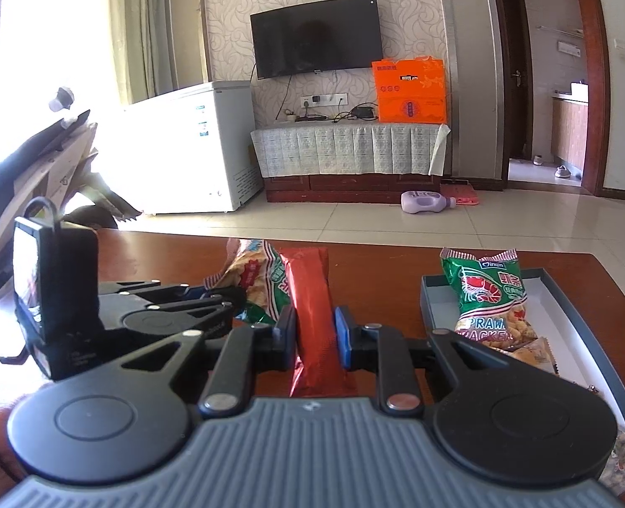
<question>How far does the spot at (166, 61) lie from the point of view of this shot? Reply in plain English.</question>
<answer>The spot at (166, 61) sits 7.1 ft from the camera.</answer>
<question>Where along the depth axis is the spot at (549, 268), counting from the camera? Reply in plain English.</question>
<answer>Looking through the camera, the spot at (549, 268) is about 1.2 ft away.</answer>
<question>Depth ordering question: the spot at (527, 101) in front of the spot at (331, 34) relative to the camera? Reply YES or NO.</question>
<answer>NO</answer>
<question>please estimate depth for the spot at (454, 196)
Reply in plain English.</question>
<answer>The depth of the spot at (454, 196) is 5.8 ft.</answer>
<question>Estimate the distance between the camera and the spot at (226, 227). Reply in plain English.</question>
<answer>The camera sees the spot at (226, 227) at a depth of 6.0 ft.</answer>
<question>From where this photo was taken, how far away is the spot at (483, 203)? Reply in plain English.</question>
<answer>The distance from the camera to the spot at (483, 203) is 5.9 ft.</answer>
